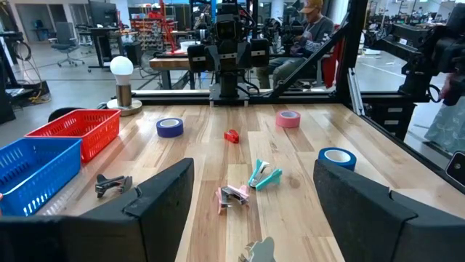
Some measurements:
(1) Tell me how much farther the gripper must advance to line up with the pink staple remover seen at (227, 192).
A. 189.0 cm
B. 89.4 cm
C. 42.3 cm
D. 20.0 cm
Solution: D.
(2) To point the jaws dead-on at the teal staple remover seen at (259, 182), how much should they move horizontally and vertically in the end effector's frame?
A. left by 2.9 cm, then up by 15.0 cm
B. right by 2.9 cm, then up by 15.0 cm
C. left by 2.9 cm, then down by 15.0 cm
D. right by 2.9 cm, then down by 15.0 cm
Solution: D.
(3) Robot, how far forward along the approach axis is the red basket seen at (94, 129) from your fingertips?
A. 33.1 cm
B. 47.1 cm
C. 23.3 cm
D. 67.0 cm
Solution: A.
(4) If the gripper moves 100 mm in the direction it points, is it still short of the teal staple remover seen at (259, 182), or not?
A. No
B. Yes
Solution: B.
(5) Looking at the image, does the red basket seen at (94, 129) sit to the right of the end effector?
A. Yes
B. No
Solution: B.
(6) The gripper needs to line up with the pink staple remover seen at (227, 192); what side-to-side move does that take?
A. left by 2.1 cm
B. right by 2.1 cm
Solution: A.
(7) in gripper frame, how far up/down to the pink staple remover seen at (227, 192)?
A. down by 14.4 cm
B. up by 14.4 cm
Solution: A.
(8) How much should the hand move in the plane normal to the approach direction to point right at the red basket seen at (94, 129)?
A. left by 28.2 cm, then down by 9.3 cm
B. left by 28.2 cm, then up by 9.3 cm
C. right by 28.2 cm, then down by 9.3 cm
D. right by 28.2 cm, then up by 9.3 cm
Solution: A.
